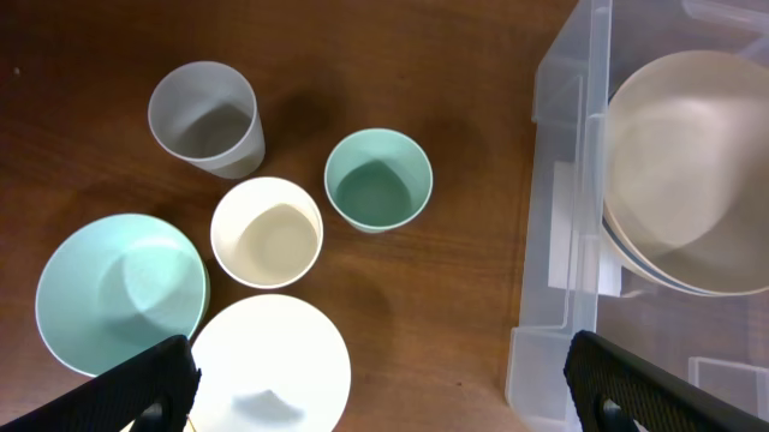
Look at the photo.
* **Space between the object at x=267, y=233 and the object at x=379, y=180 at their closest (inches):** 0.5
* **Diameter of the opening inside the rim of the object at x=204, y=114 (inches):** 2.8
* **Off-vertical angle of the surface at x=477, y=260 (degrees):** 90
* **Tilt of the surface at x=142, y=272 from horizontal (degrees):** 3
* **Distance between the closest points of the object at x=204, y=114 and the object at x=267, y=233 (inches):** 0.9
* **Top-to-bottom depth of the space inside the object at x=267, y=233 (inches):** 3.2
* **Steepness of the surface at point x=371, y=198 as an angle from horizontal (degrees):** 2
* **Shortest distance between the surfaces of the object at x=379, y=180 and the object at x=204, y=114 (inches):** 2.2
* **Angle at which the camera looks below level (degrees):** 77
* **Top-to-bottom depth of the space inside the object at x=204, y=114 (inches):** 3.1
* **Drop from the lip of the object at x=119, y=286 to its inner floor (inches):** 1.7
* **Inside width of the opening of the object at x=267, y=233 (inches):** 2.8
